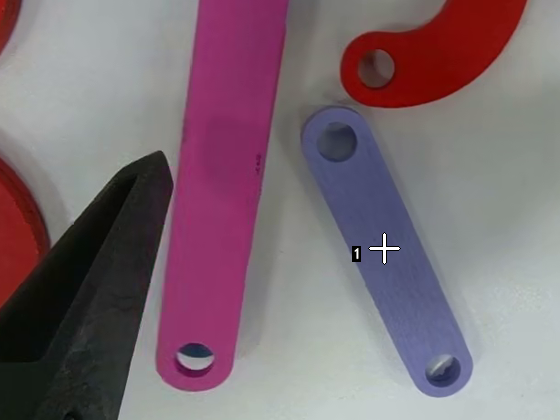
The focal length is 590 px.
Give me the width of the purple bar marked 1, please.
2cm
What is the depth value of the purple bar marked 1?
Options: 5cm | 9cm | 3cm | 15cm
15cm
